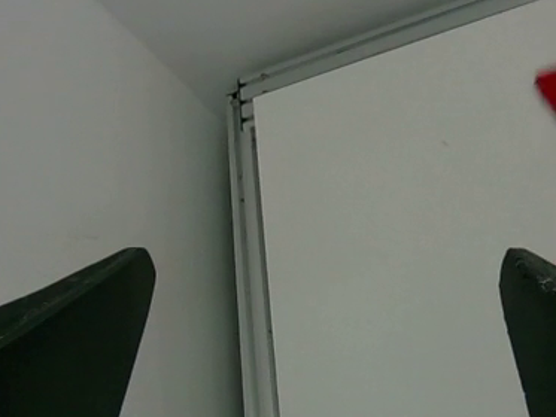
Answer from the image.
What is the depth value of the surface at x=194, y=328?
69.0 centimeters

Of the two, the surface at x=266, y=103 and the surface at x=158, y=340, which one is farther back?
The surface at x=266, y=103

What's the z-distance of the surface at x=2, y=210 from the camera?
49.5 centimeters

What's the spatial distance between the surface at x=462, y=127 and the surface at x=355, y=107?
13.7 centimeters

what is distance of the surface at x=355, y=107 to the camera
70.0 centimeters

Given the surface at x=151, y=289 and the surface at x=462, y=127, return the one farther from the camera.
The surface at x=462, y=127

